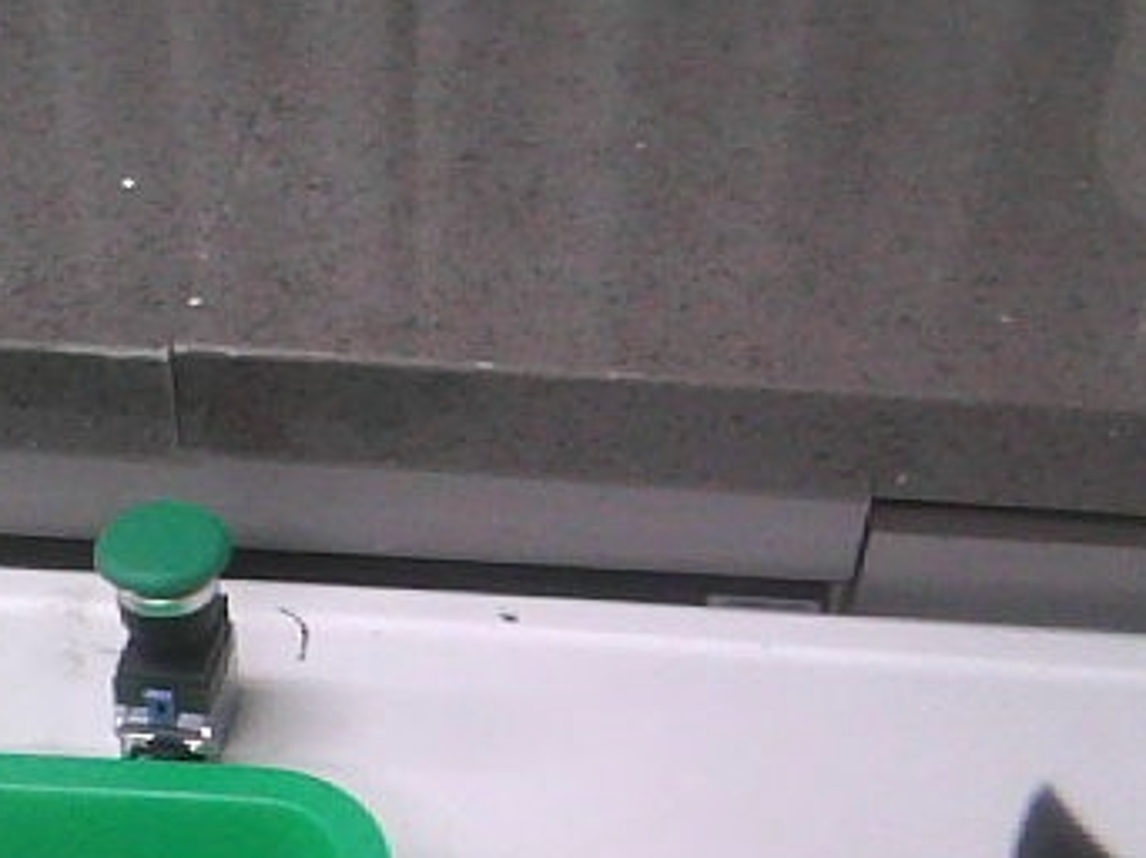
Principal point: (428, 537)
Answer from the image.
What is the position of the green button in centimetres, measured from the camera along the axes x right, y down, z forward? -7.4, 0.2, 46.5
